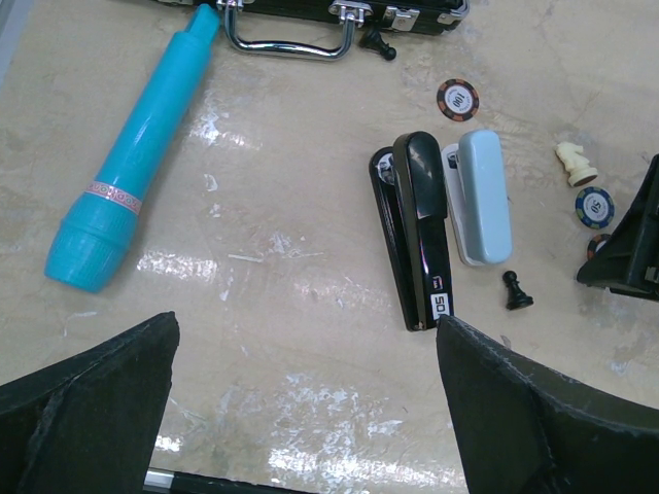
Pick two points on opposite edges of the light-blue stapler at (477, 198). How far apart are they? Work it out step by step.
True size: about 10.2 cm
Opposite edges: (468, 132), (487, 265)
Size in pixels = sqrt((487 - 468)^2 + (265 - 132)^2) = 134 px
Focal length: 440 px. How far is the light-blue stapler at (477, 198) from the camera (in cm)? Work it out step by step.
Depth = focal length * true size / size in pixels = 440 * 10.2 / 134 = 33.5 cm
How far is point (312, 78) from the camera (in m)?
0.373
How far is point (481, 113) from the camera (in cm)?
40.0
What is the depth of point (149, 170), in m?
0.313
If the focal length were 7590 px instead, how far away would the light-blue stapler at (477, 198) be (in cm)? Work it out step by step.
Depth = focal length * true size / size in pixels = 7590 * 10.2 / 134 = 577.7 cm
